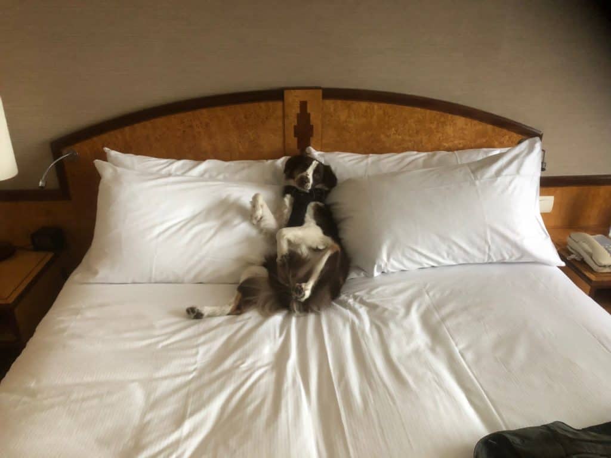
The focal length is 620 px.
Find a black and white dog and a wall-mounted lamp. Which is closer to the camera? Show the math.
Black and white dog: at (297, 248), depth ≈ 221.9 cm
Wall-mounted lamp: at (53, 163), depth ≈ 245.6 cm
Compare the depths: 221.9 < 245.6
Closer to the camera: black and white dog
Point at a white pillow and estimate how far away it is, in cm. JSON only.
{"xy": [447, 214], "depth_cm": 221.6}
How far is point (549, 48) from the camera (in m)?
2.494
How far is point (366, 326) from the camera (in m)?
1.994
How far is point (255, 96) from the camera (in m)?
2.483
